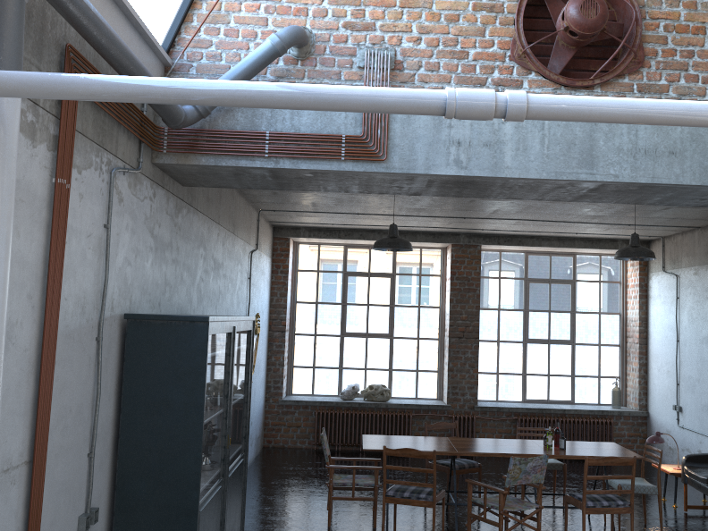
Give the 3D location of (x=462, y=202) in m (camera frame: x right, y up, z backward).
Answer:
(1.45, 0.84, -10.52)

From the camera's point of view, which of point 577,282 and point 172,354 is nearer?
point 172,354

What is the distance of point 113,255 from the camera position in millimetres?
5221

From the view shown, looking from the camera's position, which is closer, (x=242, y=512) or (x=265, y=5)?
(x=265, y=5)

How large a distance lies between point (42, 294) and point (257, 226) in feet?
26.4

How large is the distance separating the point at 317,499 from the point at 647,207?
572 cm

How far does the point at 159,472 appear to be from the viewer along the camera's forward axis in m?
5.33

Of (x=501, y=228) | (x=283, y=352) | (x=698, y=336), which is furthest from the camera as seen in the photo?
(x=283, y=352)

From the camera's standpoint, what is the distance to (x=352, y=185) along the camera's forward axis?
262 inches

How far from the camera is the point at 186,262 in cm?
736

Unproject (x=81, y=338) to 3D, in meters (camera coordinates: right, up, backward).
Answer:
(-1.58, -0.42, -4.70)

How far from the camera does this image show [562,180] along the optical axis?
599 centimetres

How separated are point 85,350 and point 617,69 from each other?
14.4 feet

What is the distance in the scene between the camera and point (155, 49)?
5.76 metres

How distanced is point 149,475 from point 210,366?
0.83m

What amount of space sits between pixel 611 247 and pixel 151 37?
10.7 meters

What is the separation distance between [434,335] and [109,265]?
10.4 metres

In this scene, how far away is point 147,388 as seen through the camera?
17.6ft

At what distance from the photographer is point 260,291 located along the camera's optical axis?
12.9m

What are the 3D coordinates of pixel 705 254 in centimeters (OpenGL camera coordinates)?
(533, 17, -1182)

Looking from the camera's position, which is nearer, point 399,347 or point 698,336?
point 698,336

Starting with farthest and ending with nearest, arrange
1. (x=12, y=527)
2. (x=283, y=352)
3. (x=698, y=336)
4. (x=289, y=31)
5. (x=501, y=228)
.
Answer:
(x=283, y=352) → (x=501, y=228) → (x=698, y=336) → (x=289, y=31) → (x=12, y=527)

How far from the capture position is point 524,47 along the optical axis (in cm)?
609
